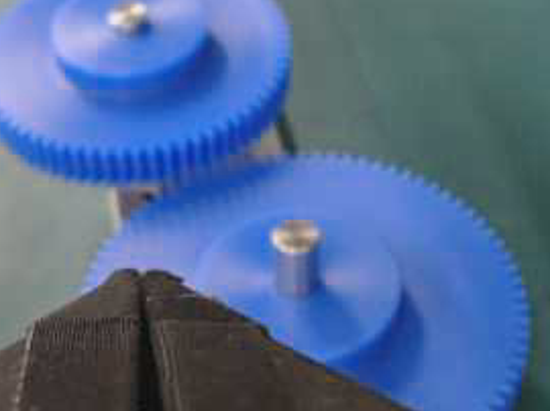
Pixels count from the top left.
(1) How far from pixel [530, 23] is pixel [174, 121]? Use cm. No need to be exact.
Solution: 19 centimeters.
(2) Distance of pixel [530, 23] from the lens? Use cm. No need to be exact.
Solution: 51 centimeters.
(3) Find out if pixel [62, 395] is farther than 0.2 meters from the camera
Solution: No.
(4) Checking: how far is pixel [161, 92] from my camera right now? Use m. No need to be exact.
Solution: 0.38 meters.
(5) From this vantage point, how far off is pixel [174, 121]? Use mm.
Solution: 374 millimeters.
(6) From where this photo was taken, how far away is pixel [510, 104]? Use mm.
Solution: 482 millimeters.
